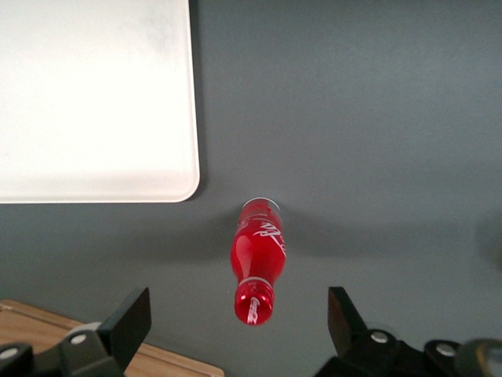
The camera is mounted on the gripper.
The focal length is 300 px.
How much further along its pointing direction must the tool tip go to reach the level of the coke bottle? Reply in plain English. The fingertips would draw even with the coke bottle after a forward move of 90 millimetres.
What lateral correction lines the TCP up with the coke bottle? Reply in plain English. The left/right gap between the gripper fingers and the coke bottle measures 12 millimetres to the right.
